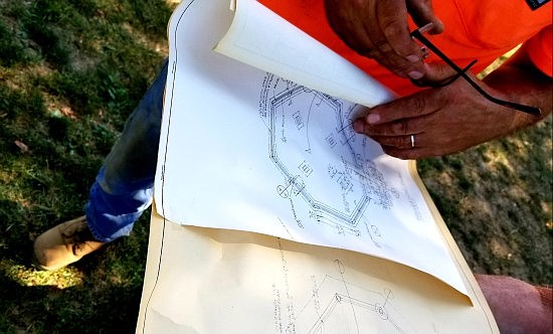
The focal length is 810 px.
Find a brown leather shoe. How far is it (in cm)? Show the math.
Position in the image: (64, 244)
Opposite edges: (35, 258), (90, 232)
Apparent span = √((90 - 35)² + (258 - 232)²) = 61 px
True span ≈ 15.2 cm
Depth = focal length · true span / apparent span = 810 · 15.2 / 61 = 201.8 cm
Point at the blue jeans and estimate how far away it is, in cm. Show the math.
Position in the image: (128, 169)
Opposite edges: (104, 241), (166, 60)
Apparent span = √((166 - 104)² + (241 - 60)²) = 191 px
True span ≈ 41.0 cm
Depth = focal length · true span / apparent span = 810 · 41.0 / 191 = 173.9 cm
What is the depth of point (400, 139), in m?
1.518
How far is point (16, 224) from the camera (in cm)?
208.9
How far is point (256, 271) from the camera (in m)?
1.222
